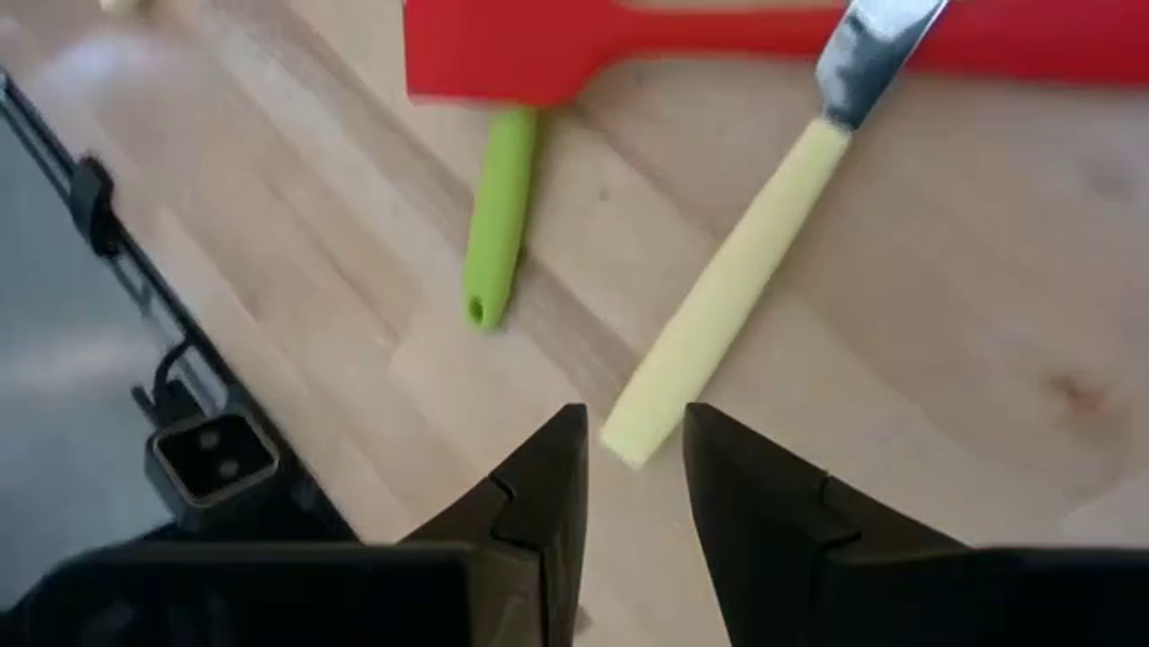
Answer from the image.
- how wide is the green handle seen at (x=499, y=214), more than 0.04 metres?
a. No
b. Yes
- a
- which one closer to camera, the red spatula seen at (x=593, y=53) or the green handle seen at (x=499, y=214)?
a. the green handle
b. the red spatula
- b
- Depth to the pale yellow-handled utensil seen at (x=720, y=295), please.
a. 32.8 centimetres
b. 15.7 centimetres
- b
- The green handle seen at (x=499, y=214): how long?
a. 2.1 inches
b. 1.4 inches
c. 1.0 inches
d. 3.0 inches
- d
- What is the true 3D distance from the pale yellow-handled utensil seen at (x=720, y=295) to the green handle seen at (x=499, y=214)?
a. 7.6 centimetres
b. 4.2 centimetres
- a
